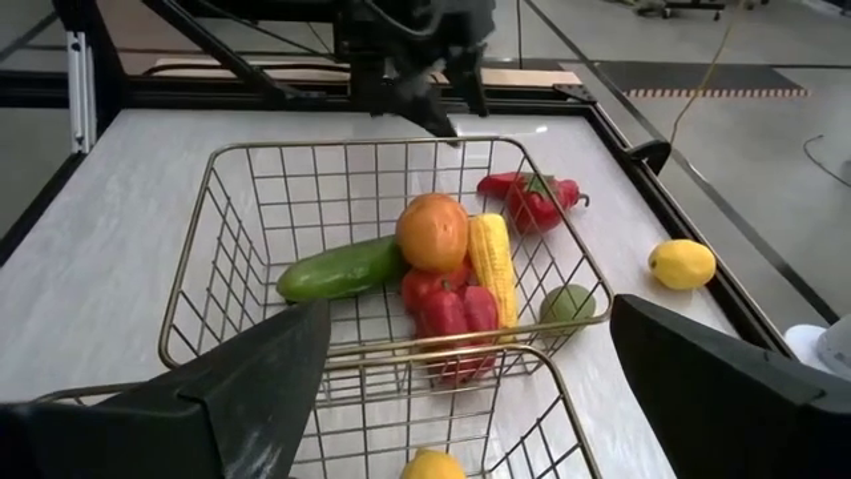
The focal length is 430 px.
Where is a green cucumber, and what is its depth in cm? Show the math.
Position in the image: (339, 270)
Endpoints: (334, 248), (347, 296)
Size in the image = √((347 - 334)² + (296 - 248)²) = 50 px
True size ≈ 4.7 cm
Distance = focal length × true size / size in the image = 430 × 4.7 / 50 = 40.4 cm
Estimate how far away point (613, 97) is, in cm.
281.8
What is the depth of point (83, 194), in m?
0.488
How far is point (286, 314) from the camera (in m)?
0.091
